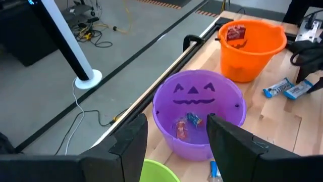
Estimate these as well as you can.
**How much more must the gripper move forward for its fingers to be level with the purple bucket at <199, 113> in cm? Leave out the unit.**
29.1

**In the wrist camera, up or down from the end effector centerline, how far is the green bucket at <159, 173> in cm?**
16.9 down

**How far laterally do the gripper fingers have to travel to be aligned with the purple bucket at <199, 113> in cm?**
8.6 to the right

**Give the horizontal offset in the image from the fingertips to the green bucket at <159, 173>. Answer in cm.**
1.7 to the left

